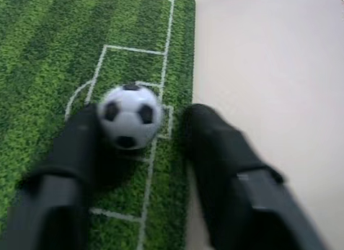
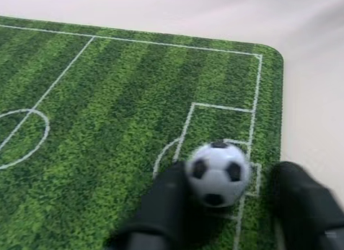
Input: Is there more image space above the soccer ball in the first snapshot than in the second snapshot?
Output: No.
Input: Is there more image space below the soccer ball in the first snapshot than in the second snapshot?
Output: Yes.
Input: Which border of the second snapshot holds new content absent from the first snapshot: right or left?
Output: Left.
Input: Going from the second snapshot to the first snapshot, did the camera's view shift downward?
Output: Yes.
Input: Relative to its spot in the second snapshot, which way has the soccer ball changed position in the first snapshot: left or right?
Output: Left.
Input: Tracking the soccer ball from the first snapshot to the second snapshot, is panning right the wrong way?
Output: No.
